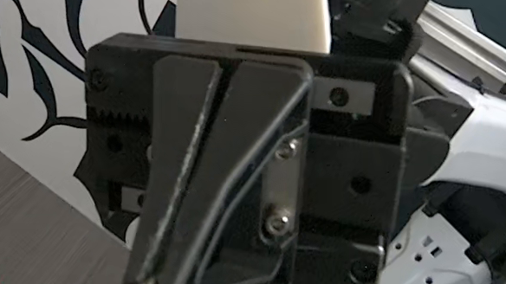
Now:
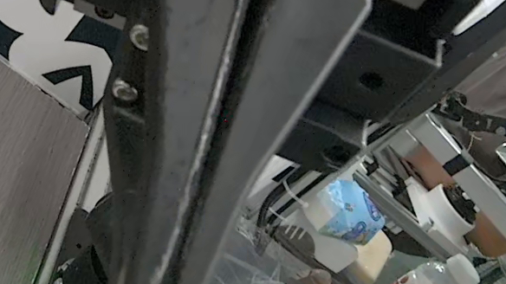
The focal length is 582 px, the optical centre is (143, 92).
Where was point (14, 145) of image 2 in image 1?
out of view
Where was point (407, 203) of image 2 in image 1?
out of view
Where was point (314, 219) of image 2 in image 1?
out of view
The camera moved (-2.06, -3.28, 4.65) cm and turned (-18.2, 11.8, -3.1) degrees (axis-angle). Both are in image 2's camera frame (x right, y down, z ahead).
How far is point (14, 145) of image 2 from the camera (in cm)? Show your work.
Match in image 1: out of view, so can't triangulate
Depth by eye ≈ 66.8 cm
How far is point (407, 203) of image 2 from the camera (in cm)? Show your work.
Match in image 1: out of view, so can't triangulate
Depth by eye ≈ 133.3 cm
